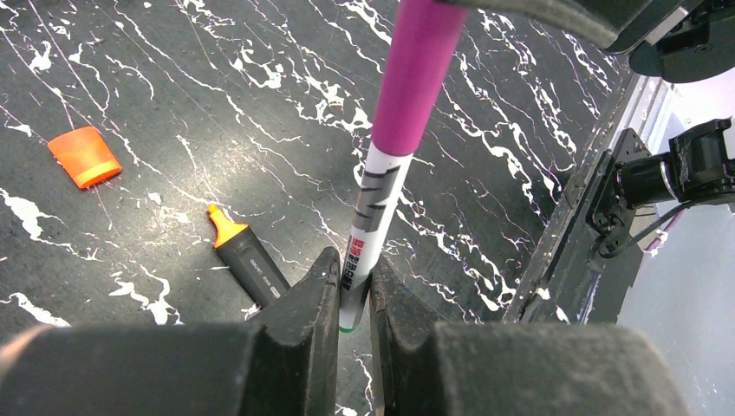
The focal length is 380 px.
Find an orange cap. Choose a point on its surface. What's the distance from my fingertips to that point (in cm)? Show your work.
Where the fingertips would meet: at (354, 256), depth ≈ 14.9 cm
Orange cap: at (80, 149), depth ≈ 22.8 cm
Forward = object depth - fingertip depth = 22.8 - 14.9 = 7.9 cm
Right of the fingertips ≈ -17.0 cm
Down from the fingertips ≈ -5.6 cm
Straight-line distance = sqrt(forward^2 + right^2 + down^2) = sqrt(7.9^2 + (-17.0)^2 + (-5.6)^2) = 19.6 cm
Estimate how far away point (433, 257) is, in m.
0.352
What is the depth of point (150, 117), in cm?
26.2
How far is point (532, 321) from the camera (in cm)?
39.3
